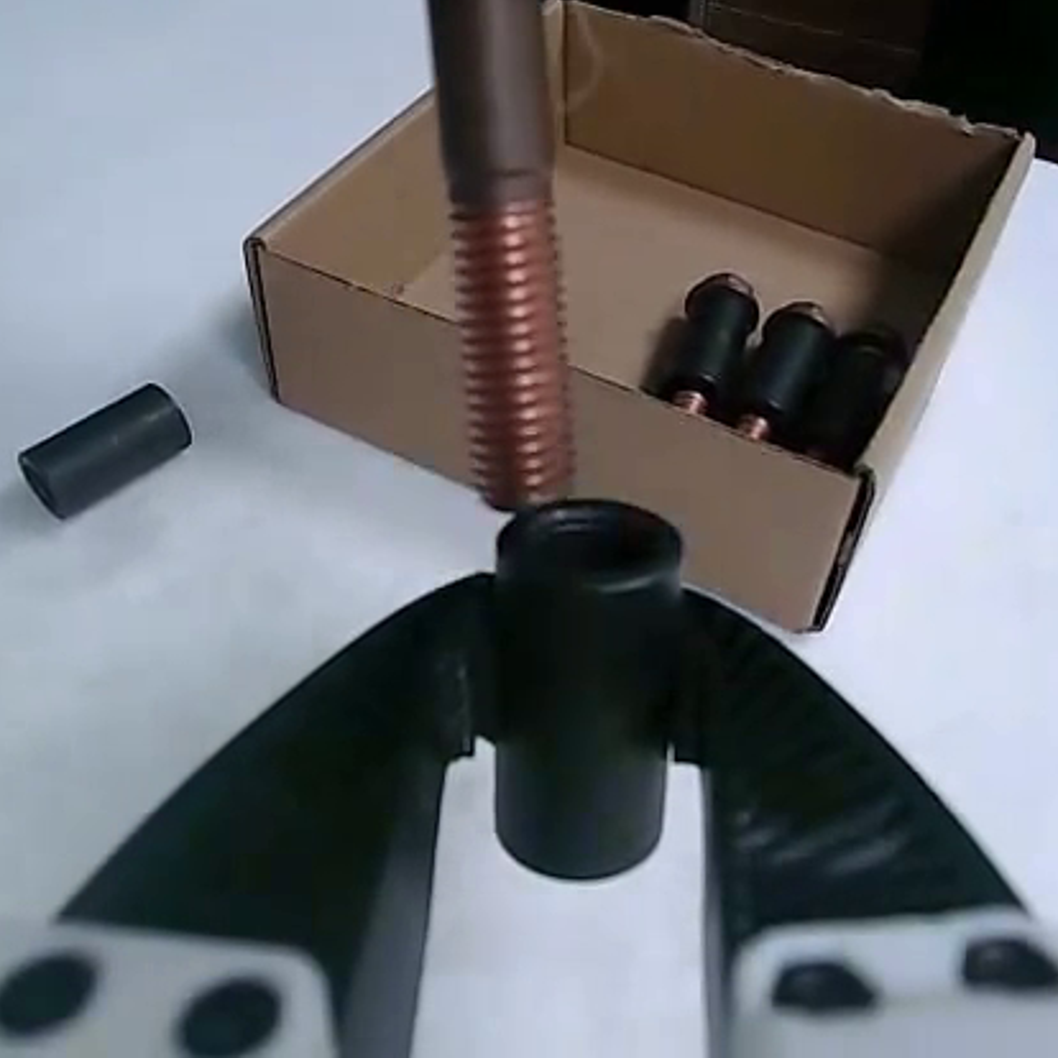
how wide the loose black sleeve is in centimetres? 1.8 cm
how far away is the loose black sleeve from the camera in this shot
Measure in centimetres. 26.7 cm
Calculate the distance from the box at pixel (663,481) to the loose black sleeve at pixel (106,448). Measure in centimetres. 12.9 cm
What distance separates the box from the camera in centimetres? 25.5 cm
